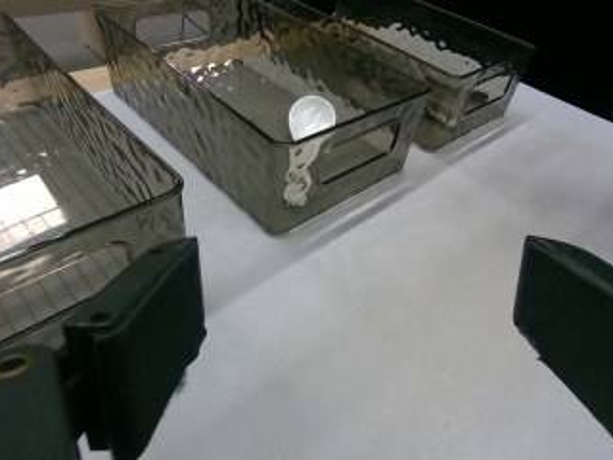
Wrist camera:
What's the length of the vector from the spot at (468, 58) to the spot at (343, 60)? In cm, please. 19.5 cm
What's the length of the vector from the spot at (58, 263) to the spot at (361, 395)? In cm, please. 15.5 cm
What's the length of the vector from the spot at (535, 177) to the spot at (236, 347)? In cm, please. 31.7 cm
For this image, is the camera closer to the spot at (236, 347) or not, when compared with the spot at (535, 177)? Yes
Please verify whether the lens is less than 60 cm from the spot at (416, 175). Yes
